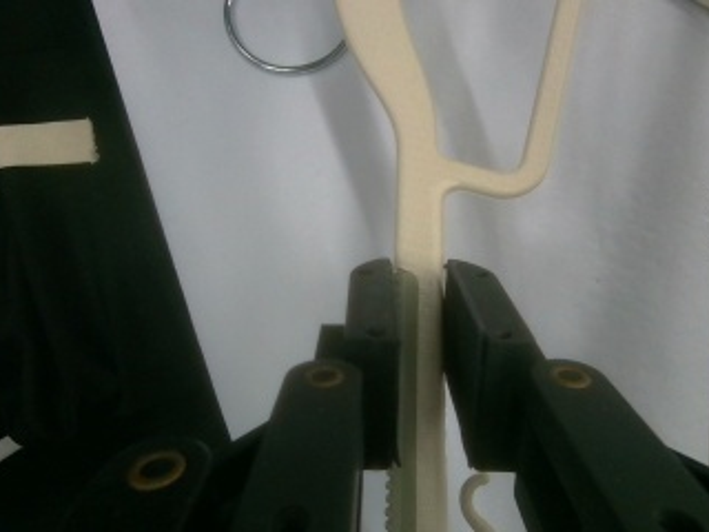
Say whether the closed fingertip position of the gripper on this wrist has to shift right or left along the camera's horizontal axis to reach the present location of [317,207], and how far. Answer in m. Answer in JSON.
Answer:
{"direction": "left", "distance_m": 0.025}

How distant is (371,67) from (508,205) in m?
0.07

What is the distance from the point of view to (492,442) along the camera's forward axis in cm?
7.2

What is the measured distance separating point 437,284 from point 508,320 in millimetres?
20

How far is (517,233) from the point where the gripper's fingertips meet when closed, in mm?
58

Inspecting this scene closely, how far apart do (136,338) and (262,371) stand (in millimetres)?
139

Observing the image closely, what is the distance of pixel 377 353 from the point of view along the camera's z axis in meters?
0.07

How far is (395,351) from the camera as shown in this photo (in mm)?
71

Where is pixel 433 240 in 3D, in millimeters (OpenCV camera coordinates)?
(15, -5, 94)

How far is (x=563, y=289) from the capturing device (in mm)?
148

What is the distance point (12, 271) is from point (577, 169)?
0.921 ft

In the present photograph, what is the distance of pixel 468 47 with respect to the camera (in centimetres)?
16.0

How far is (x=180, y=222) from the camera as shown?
0.541 ft

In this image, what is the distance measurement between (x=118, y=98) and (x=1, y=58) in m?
0.15

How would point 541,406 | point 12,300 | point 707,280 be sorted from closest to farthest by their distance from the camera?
point 541,406, point 707,280, point 12,300

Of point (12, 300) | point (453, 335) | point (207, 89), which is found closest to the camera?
point (453, 335)

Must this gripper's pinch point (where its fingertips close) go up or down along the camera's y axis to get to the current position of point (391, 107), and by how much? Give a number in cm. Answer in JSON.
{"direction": "up", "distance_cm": 4.0}

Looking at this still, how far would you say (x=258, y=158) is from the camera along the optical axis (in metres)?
0.16

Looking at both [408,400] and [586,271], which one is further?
[586,271]

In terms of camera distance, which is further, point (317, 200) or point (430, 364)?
point (317, 200)

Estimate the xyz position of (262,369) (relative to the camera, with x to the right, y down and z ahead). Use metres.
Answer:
(-0.029, 0.033, 0.156)

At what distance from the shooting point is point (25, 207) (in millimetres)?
264

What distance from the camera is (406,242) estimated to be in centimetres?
9.4

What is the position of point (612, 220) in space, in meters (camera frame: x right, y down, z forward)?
(0.082, -0.014, 0.149)

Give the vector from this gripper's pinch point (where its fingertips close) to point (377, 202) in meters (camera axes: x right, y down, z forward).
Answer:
(-0.006, -0.027, 0.046)

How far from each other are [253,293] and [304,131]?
57 mm
